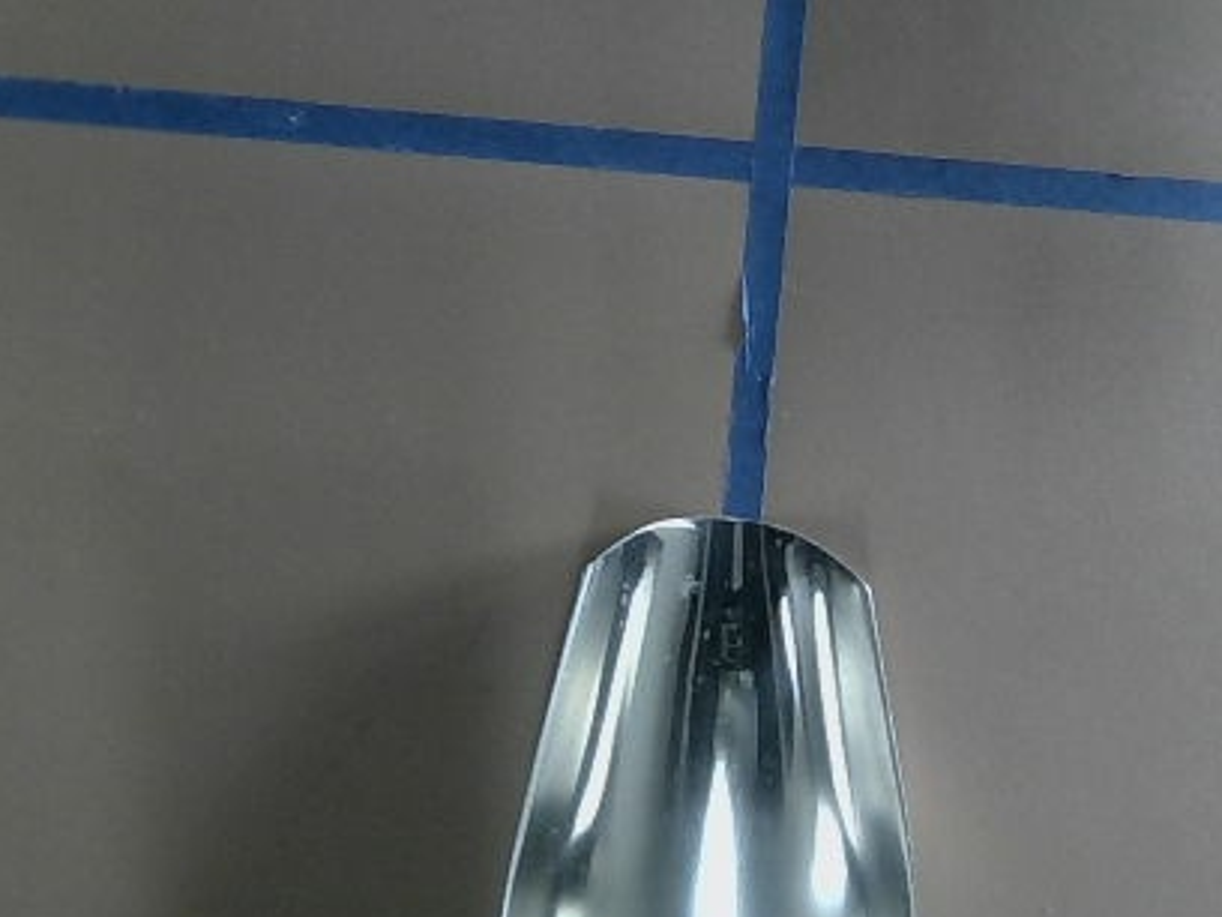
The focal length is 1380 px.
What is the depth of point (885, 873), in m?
0.34
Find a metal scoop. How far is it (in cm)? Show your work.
Position in the image: (711, 894)
Endpoints: (504, 905), (909, 905)
Apparent span = 909 - 504 = 405 px
Real span ≈ 9.7 cm
Depth = focal length · real span / apparent span = 1380 · 9.7 / 405 = 33.1 cm
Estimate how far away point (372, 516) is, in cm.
35.0
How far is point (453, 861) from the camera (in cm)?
35.9
